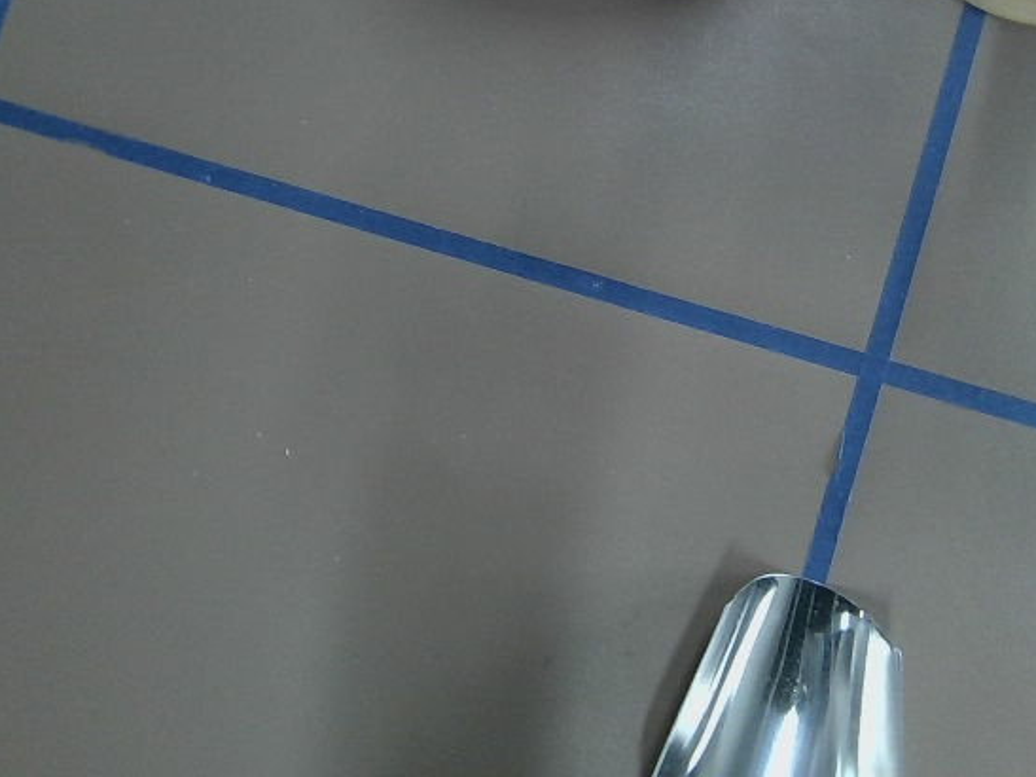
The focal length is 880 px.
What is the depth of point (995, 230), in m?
0.360
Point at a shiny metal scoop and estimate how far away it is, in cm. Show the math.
Pixel: (794, 696)
Edge pixels: (696, 675), (898, 675)
Apparent size = 898 - 696 = 202 px
Actual size ≈ 7.8 cm
Depth = focal length · actual size / apparent size = 880 · 7.8 / 202 = 34.0 cm
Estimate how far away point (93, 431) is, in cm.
35.8
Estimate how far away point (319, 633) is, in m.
0.351
